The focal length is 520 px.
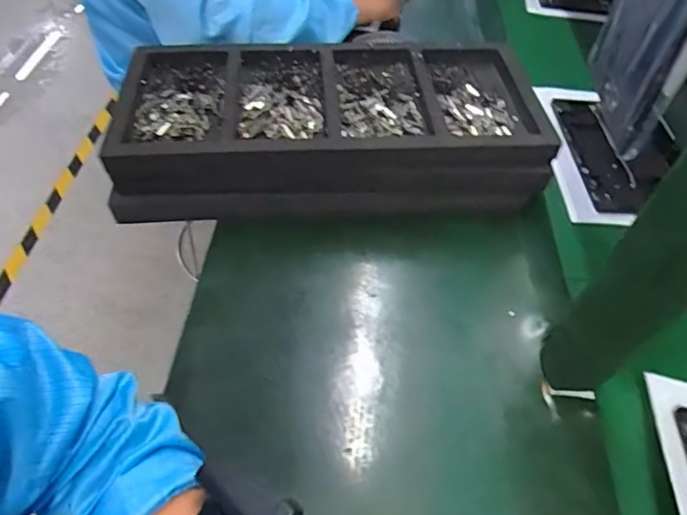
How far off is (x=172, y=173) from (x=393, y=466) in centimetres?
37.4

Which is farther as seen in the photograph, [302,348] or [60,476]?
[302,348]

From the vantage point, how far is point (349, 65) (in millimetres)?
698

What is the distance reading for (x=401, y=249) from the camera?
60.5 centimetres

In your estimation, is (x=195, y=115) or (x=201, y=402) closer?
(x=201, y=402)

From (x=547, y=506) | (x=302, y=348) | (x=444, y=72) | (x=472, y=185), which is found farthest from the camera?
(x=444, y=72)

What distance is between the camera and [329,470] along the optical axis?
0.430 meters

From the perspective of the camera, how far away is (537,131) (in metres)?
0.564

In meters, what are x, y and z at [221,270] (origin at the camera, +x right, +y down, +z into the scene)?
(-0.138, 0.015, 0.584)

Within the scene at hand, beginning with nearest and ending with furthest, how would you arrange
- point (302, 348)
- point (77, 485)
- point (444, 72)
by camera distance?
point (77, 485), point (302, 348), point (444, 72)

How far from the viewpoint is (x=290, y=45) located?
0.715 meters

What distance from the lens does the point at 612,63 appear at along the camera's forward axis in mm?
477

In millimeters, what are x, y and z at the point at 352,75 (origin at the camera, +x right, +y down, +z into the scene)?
(12, -238, 676)

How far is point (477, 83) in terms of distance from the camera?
2.182 ft

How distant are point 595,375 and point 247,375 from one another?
0.312 metres

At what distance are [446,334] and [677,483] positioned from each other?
0.720 feet

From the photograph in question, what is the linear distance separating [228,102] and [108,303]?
42.40 inches

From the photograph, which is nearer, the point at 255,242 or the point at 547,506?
the point at 547,506

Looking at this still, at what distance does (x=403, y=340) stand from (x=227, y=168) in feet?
0.855

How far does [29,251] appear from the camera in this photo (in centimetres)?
162.7

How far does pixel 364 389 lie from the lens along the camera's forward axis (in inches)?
18.91

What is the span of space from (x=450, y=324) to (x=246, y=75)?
1.385ft

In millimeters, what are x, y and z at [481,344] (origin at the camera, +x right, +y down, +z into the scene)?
(135, 85, 509)
